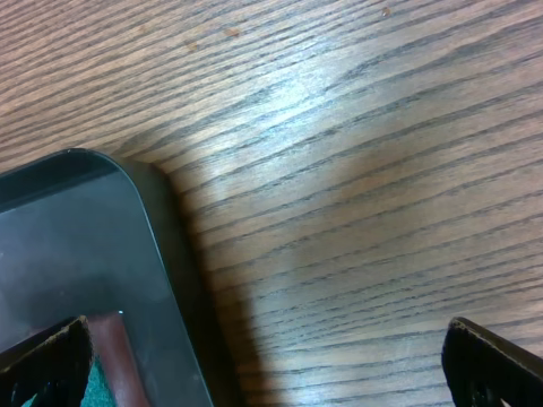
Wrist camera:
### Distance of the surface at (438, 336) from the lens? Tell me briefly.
The distance from the camera to the surface at (438, 336) is 16.5 centimetres.

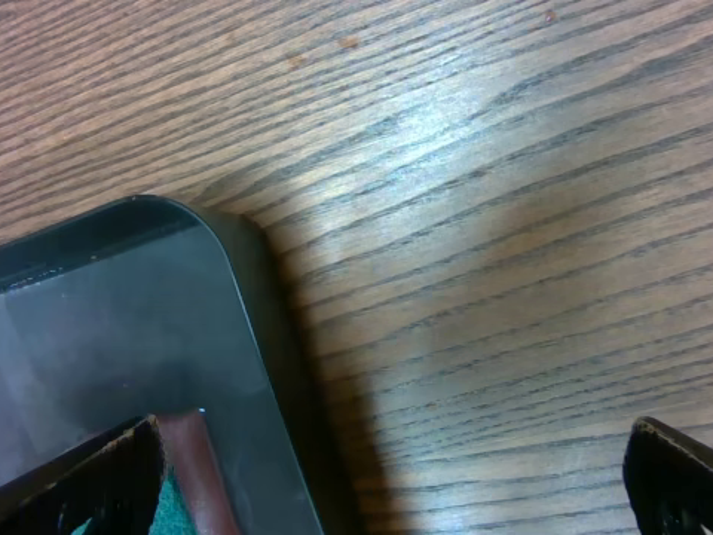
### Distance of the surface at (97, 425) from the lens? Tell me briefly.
The distance from the camera to the surface at (97, 425) is 20.4 centimetres.

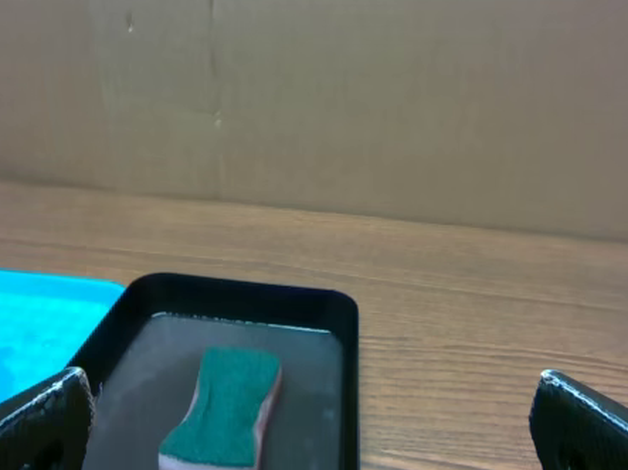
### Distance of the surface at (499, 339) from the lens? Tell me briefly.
The distance from the camera to the surface at (499, 339) is 41.5 centimetres.

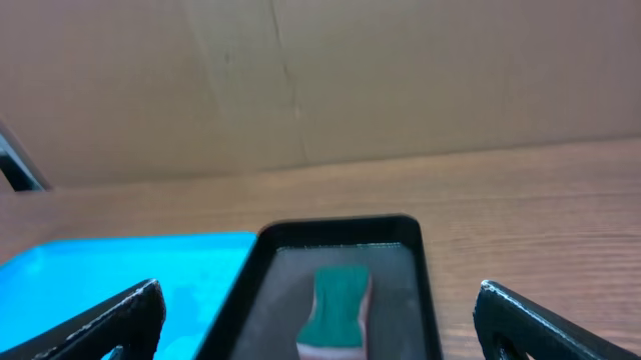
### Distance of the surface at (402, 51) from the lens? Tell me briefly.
The distance from the camera to the surface at (402, 51) is 53.0 centimetres.

